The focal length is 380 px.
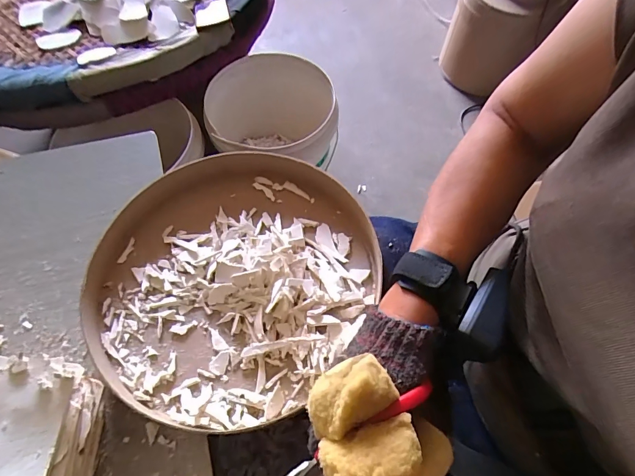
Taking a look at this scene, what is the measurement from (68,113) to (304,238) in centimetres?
63.9

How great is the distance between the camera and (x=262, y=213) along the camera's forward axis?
456mm

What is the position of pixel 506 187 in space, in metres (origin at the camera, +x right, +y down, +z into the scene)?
(0.153, -0.041, 0.305)

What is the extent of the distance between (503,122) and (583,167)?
0.384 ft

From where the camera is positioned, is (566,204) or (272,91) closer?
(566,204)

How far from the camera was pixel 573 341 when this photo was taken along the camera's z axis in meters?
0.21

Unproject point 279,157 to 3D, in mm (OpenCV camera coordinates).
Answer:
(-47, -100, 467)

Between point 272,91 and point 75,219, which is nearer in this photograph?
point 75,219

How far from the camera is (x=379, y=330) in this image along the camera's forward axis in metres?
0.28

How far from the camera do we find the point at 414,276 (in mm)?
276

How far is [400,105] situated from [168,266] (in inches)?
39.70

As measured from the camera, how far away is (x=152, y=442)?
0.35m

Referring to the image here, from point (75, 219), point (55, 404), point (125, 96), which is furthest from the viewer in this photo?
point (125, 96)

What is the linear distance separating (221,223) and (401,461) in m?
0.33

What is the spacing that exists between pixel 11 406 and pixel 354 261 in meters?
0.32

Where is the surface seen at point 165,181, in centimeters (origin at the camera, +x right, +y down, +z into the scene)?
(-18.1, -6.7, 44.8)

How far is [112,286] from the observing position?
16.38 inches

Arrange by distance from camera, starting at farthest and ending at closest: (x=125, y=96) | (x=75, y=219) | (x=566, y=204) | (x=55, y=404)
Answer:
(x=125, y=96) > (x=75, y=219) > (x=55, y=404) > (x=566, y=204)

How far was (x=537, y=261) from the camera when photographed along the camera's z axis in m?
0.24

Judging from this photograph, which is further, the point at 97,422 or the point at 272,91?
the point at 272,91

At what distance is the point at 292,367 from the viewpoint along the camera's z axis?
37.6cm

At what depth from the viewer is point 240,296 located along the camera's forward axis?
0.40 m

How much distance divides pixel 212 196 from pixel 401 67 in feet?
3.44
